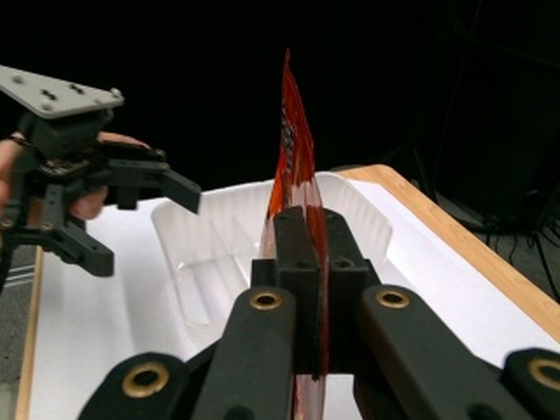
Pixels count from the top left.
Is the spot at pixel column 280, row 312 at a shallower depth than the spot at pixel column 97, row 196? Format: JSON
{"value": true}

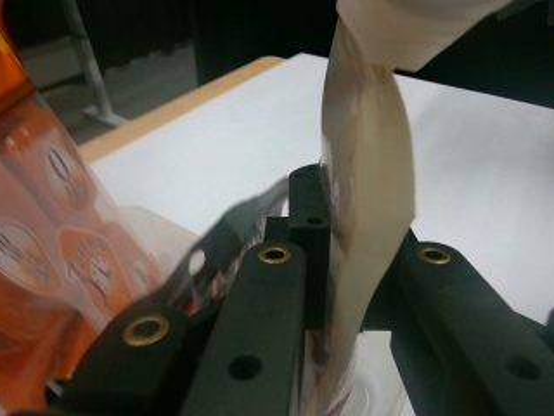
Is the spot at pixel column 324, row 70 at a shallower depth than the spot at pixel column 437, row 182? Format: JSON
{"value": false}

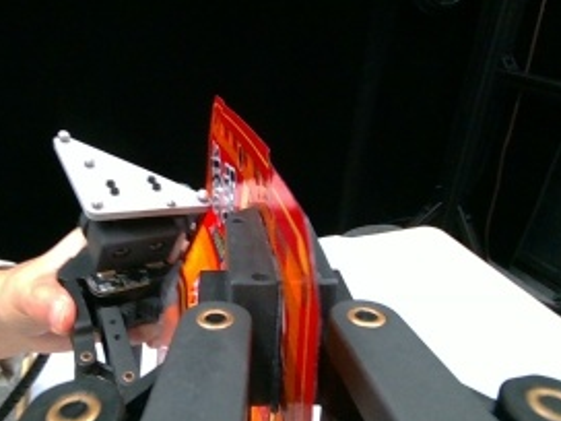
Is the spot at pixel column 489, row 302 at a shallower depth than the spot at pixel column 153, row 236? Format: JSON
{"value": false}

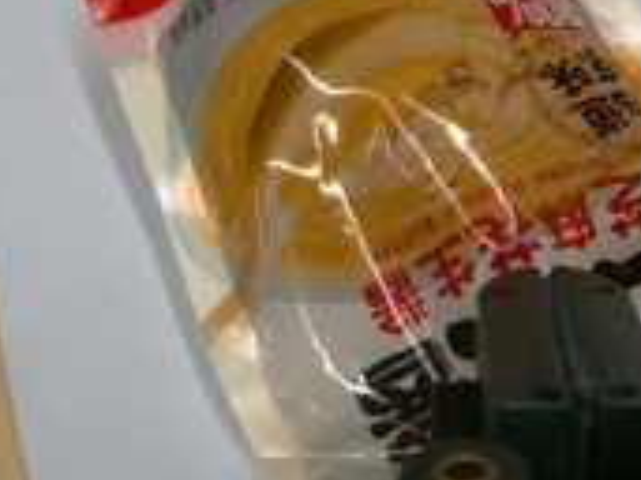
Is the spot at pixel column 541, row 324 at a shallower depth than the spot at pixel column 95, row 260? Format: JSON
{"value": true}

